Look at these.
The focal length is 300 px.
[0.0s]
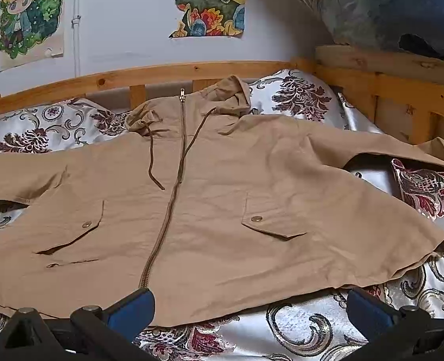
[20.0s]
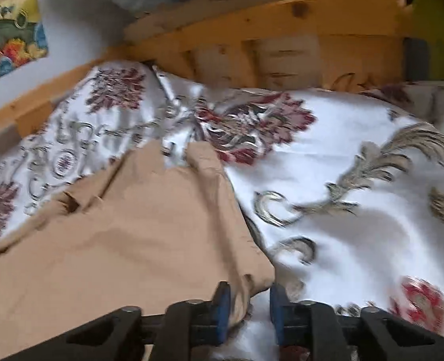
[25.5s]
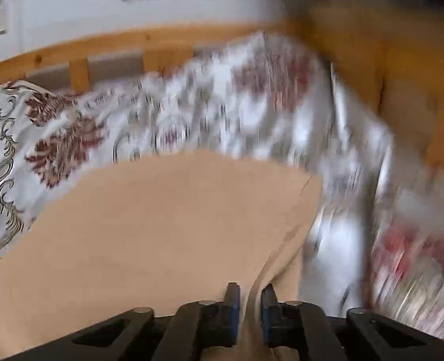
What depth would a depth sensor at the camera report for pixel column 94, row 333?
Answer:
About 67 millimeters.
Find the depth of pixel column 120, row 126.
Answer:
It's 490 millimeters away.
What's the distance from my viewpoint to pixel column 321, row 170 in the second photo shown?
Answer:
Close to 227 millimeters.
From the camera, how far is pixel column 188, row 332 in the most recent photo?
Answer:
Around 70 millimeters.
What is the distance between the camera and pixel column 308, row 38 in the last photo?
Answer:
Around 621 millimeters.
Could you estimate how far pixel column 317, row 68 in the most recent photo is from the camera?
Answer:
Close to 506 millimeters.
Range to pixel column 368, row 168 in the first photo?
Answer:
I'd estimate 403 millimeters.
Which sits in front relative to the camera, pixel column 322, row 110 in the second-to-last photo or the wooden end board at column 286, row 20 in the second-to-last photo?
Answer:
Pixel column 322, row 110 in the second-to-last photo, I think.
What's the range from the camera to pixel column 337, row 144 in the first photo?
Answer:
Roughly 456 millimeters.
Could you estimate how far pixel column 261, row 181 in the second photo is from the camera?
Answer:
It's roughly 252 millimeters from the lens.
